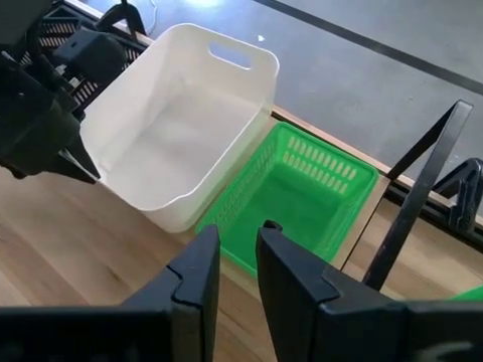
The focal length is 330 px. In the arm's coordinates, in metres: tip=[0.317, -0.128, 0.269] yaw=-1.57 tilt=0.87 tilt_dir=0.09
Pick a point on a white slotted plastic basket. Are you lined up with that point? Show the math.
White slotted plastic basket: pixel (183, 132)
Where the gripper would land if lowered vertically: (245, 325)
Offset right in the picture ≈ -0.071 m
Offset up in the picture ≈ 0.237 m
Picture right, in the arm's axes = (cos(yaw), sin(yaw)) = (cos(-1.57), sin(-1.57)) = (0.001, -1.000)
Picture up, in the arm's axes = (-sin(yaw), cos(yaw)) = (1.000, 0.001)
Move = offset right × picture right + offset up × picture up = -0.071 × (0.001, -1.000) + 0.237 × (1.000, 0.001) = (0.237, 0.071) m
Target = tip + move = (0.317, -0.128) + (0.237, 0.071) = (0.554, -0.057) m
Distance to move = √(0.237² + 0.071²) = 0.247 m
Lined up (within 0.02 m)? 0.247 ≥ 0.02, so no
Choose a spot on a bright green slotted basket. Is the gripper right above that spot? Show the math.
Bright green slotted basket: pixel (303, 196)
Where the gripper would land if lowered vertically: (245, 325)
Offset right in the picture ≈ 0.076 m
Offset up in the picture ≈ 0.140 m
Picture right, in the arm's axes = (cos(yaw), sin(yaw)) = (cos(-1.57), sin(-1.57)) = (0.001, -1.000)
Picture up, in the arm's axes = (-sin(yaw), cos(yaw)) = (1.000, 0.001)
Move = offset right × picture right + offset up × picture up = 0.076 × (0.001, -1.000) + 0.140 × (1.000, 0.001) = (0.140, -0.076) m
Target = tip + move = (0.317, -0.128) + (0.140, -0.076) = (0.457, -0.204) m
Distance to move = √(0.140² + (-0.076)²) = 0.159 m
Lined up (within 0.02 m)? 0.159 ≥ 0.02, so no
